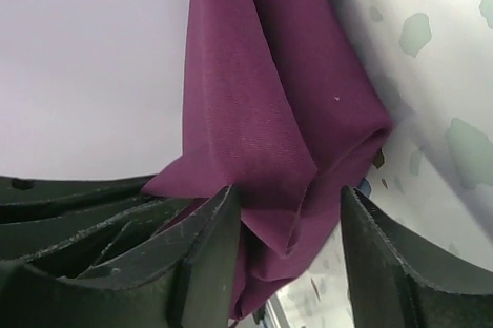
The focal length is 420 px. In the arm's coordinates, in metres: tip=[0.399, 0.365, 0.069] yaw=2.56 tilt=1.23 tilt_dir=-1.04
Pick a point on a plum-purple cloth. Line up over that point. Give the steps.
Plum-purple cloth: pixel (286, 120)
Going straight down, the gripper lands at: (295, 193)
Offset right in the image: about -0.009 m
Offset up in the image: about 0.025 m
Image right, in the arm's axes = (cos(yaw), sin(yaw)) = (cos(2.56), sin(2.56)) = (-0.836, 0.549)
Image up, in the arm's axes = (-sin(yaw), cos(yaw)) = (-0.549, -0.836)
Move = offset right * image right + offset up * image up = -0.009 * (-0.836, 0.549) + 0.025 * (-0.549, -0.836) = (-0.006, -0.026) m
Target = tip + move = (0.399, 0.365) + (-0.006, -0.026) = (0.393, 0.339) m
Length of the move = sqrt((-0.006)^2 + (-0.026)^2) = 0.027 m
Lined up already (within 0.02 m)? 0.027 >= 0.02, so no
